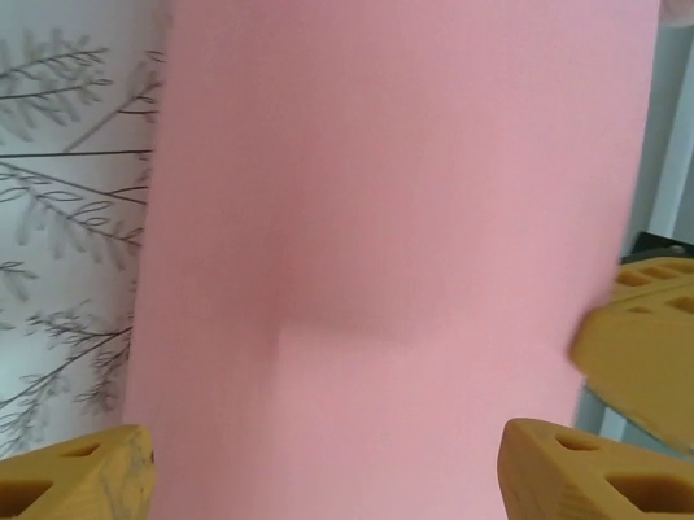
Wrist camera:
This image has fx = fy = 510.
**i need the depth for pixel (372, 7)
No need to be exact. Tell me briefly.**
112 mm.

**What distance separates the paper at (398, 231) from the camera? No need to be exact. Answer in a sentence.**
Its depth is about 124 mm.

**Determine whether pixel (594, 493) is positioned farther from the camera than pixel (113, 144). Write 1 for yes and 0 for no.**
0

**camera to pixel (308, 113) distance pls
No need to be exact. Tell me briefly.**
Estimated at 113 mm.

